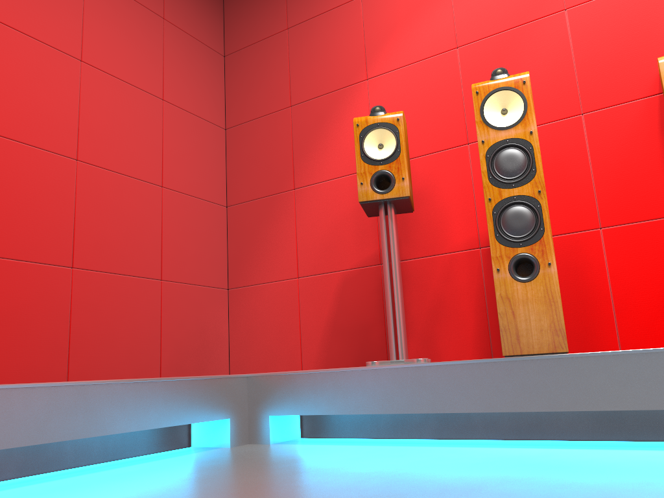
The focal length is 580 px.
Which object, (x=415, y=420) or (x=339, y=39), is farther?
(x=339, y=39)

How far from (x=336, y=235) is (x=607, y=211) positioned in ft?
4.23

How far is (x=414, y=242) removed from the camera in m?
2.76

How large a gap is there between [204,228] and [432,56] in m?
1.54

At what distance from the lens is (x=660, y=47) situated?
2310 mm

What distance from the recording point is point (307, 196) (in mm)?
3140

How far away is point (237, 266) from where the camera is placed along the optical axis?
131 inches

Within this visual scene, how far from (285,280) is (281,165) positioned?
2.17 feet

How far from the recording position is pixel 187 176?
321cm

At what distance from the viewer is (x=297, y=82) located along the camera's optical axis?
3307 mm

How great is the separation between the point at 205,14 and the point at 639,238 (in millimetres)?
2775

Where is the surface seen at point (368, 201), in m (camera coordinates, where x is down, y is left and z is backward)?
(-0.19, -0.14, -2.27)

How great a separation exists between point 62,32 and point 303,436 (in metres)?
2.12

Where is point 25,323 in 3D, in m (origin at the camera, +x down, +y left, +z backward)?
(0.30, 1.22, -2.30)

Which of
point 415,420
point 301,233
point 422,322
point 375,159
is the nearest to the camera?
point 415,420

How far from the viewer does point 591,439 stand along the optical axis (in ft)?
5.58

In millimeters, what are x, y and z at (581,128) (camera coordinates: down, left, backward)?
(-507, -1054, -2424)

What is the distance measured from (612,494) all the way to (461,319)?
1575mm

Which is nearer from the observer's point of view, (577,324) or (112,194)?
(577,324)

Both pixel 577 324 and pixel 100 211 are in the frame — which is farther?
pixel 100 211

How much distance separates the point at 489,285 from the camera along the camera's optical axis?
8.31ft

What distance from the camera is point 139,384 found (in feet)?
5.75

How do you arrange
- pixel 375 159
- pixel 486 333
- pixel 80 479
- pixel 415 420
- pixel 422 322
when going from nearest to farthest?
pixel 80 479, pixel 415 420, pixel 375 159, pixel 486 333, pixel 422 322
